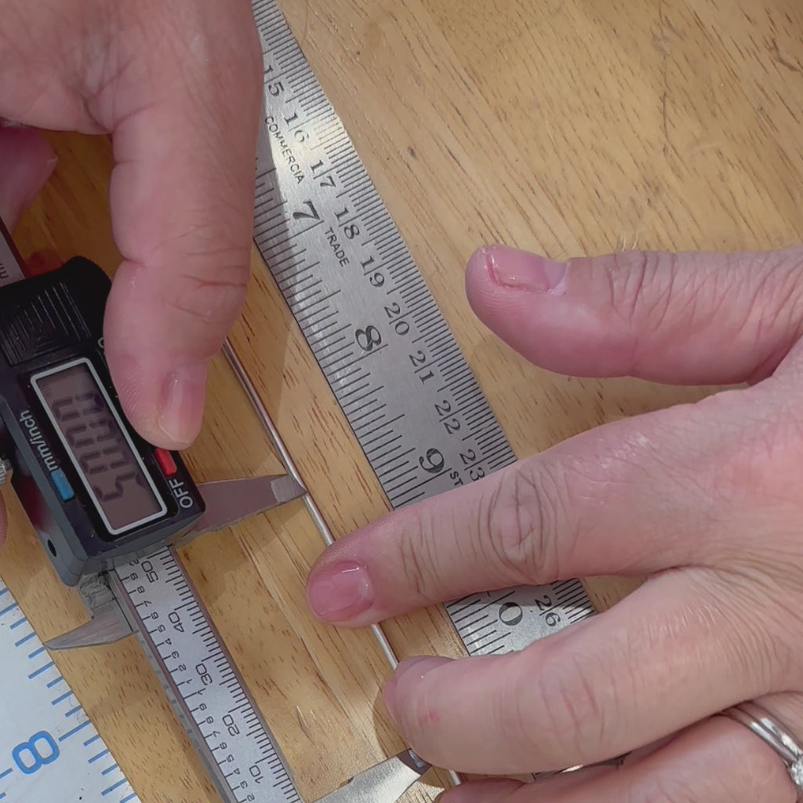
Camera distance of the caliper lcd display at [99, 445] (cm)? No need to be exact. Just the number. 23
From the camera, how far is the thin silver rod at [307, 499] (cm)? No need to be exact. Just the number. 25
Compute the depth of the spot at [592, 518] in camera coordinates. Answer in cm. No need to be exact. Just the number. 23
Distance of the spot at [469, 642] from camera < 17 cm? no
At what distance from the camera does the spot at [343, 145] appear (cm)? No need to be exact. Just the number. 26
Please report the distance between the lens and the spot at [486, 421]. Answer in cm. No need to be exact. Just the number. 26
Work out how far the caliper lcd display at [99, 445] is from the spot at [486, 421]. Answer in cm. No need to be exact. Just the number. 7
